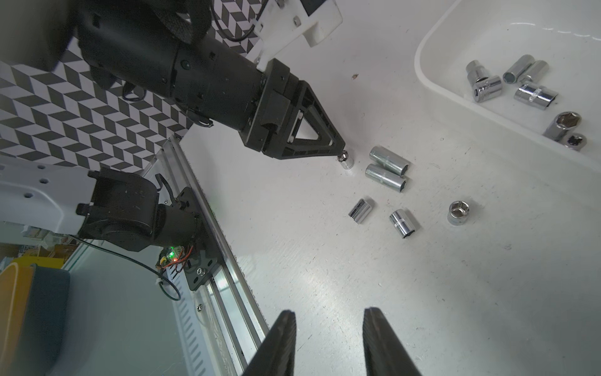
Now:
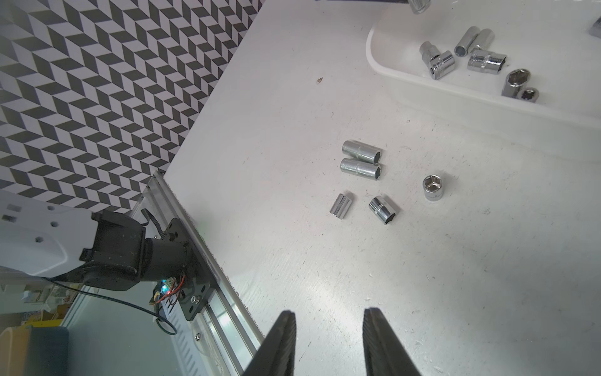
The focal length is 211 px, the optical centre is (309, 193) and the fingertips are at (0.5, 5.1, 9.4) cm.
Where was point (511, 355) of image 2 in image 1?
out of view
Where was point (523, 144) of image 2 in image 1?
[557, 189]
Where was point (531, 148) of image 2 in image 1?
[565, 194]
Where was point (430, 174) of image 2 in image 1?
[457, 199]
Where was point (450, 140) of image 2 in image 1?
[483, 167]
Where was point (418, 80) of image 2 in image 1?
[462, 102]
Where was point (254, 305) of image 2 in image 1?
[259, 288]
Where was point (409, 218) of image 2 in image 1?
[427, 237]
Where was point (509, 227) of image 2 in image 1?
[528, 266]
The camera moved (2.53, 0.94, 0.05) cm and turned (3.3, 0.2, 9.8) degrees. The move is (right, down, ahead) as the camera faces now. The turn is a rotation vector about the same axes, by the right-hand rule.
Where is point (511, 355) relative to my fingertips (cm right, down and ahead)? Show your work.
Match in image 1: out of view, so can't triangulate
Estimated depth ≈ 15.1 cm
Right of the camera ≈ 14.6 cm
Down from the camera ≈ 10.9 cm
Offset = (right, down, depth) - fingertips = (14.6, 10.9, 15.1) - (0.5, 5.1, 9.4) = (14.1, 5.8, 5.7) cm
Between the fingers? no
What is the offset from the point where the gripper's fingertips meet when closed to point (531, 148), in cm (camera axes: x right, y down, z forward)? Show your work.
Match in image 1: (565, 194)
Lens distortion: small
Without the rotation = (565, 194) rotated by (-3.3, -0.2, -9.8) degrees = (560, 163)
Parallax in x = 560 - 531 = 29 px
Pixels from centre = 560 - 309 = 251 px
Depth = (focal length * move right - pixels from centre * move ahead) / parallax = (211 * 2.53 - 251 * 0.05) / 29 = (533.83 - 12.55) / 29 = 521.28 / 29 = 18.0 cm
Right of the camera ≈ 19.1 cm
Down from the camera ≈ -3.7 cm
Offset = (right, down, depth) - fingertips = (19.1, -3.7, 18.0) - (0.5, 5.1, 9.4) = (18.6, -8.8, 8.6) cm
Between the fingers? no
